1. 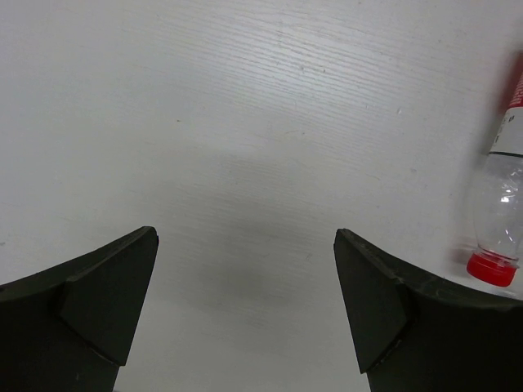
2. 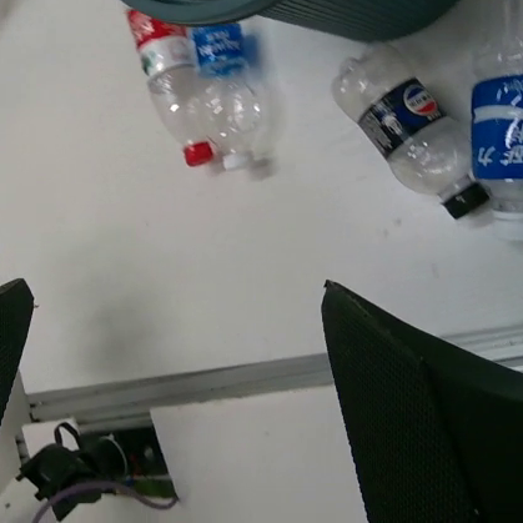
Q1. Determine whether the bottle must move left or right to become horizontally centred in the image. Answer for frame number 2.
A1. left

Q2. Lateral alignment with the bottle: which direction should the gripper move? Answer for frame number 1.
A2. right

